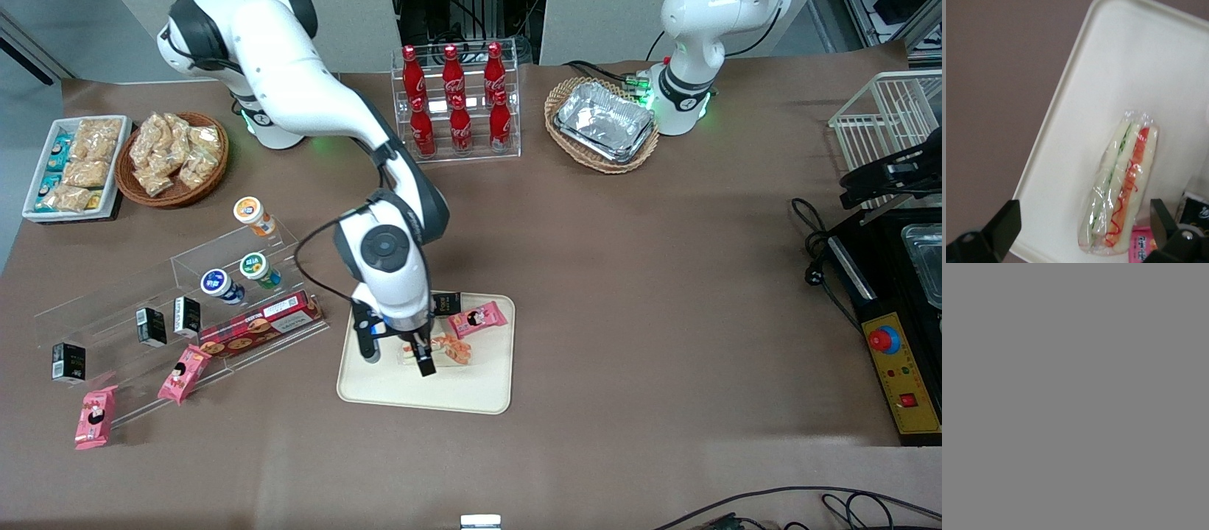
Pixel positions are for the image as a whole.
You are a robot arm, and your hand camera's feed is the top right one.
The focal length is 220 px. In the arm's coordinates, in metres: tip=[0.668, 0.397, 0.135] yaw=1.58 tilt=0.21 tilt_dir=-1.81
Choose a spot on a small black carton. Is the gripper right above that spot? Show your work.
Small black carton: pixel (1205, 216)
Spot straight below the gripper: (1108, 168)
Gap right in the picture ≈ 0.104 m
Gap up in the picture ≈ -0.059 m
Picture right, in the arm's axes = (cos(yaw), sin(yaw)) = (cos(1.58), sin(1.58)) = (-0.009, 1.000)
Picture up, in the arm's axes = (-sin(yaw), cos(yaw)) = (-1.000, -0.009)
Move = gap right * picture right + gap up * picture up = 0.104 * (-0.009, 1.000) + (-0.059) * (-1.000, -0.009) = (0.058, 0.105) m
Goal = tip + move = (0.668, 0.397) + (0.058, 0.105) = (0.726, 0.502) m
Length of the move = sqrt(0.058^2 + 0.105^2) = 0.120 m
Lined up (within 0.02 m)? 0.120 >= 0.02, so no
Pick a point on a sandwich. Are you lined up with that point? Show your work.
Sandwich: pixel (1119, 185)
Spot straight below the gripper: (1108, 168)
Gap right in the picture ≈ 0.013 m
Gap up in the picture ≈ -0.014 m
Picture right, in the arm's axes = (cos(yaw), sin(yaw)) = (cos(1.58), sin(1.58)) = (-0.009, 1.000)
Picture up, in the arm's axes = (-sin(yaw), cos(yaw)) = (-1.000, -0.009)
Move = gap right * picture right + gap up * picture up = 0.013 * (-0.009, 1.000) + (-0.014) * (-1.000, -0.009) = (0.014, 0.013) m
Goal = tip + move = (0.668, 0.397) + (0.014, 0.013) = (0.682, 0.410) m
Length of the move = sqrt(0.014^2 + 0.013^2) = 0.019 m
Lined up (within 0.02 m)? 0.019 < 0.02, so yes
